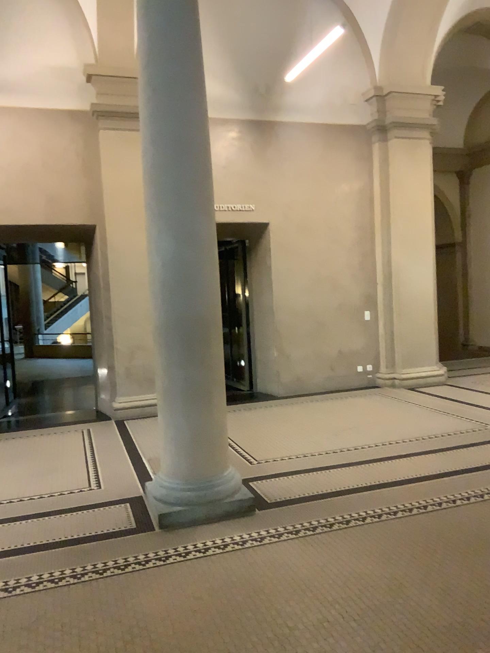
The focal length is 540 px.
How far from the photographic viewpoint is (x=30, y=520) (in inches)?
154

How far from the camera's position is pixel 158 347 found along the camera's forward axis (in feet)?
12.8

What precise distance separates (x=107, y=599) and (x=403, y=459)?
2747mm

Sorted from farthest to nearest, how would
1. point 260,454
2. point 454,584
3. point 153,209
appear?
point 260,454
point 153,209
point 454,584

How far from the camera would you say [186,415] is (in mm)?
3969

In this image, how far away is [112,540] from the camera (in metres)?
3.54

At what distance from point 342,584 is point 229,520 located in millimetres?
1079

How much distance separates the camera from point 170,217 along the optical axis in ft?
12.7

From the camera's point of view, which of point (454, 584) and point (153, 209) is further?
point (153, 209)

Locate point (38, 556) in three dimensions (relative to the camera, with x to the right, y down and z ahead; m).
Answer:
(-1.27, 1.47, 3.37)

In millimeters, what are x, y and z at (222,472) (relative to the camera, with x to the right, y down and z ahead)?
(-164, 1145, 4078)

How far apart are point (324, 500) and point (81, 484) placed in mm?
2075

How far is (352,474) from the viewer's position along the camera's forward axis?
4.45 meters

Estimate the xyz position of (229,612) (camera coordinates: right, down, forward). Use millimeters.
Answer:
(-71, 1465, 2719)

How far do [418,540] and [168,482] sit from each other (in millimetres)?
1755

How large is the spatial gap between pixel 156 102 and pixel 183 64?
380mm

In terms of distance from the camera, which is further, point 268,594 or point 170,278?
point 170,278

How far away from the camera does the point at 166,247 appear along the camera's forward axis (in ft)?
12.6

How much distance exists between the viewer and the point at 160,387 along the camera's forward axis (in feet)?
13.0

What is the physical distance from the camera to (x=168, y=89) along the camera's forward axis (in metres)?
3.83

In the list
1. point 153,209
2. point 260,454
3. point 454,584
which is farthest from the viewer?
point 260,454

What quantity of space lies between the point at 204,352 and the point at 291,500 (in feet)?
4.22
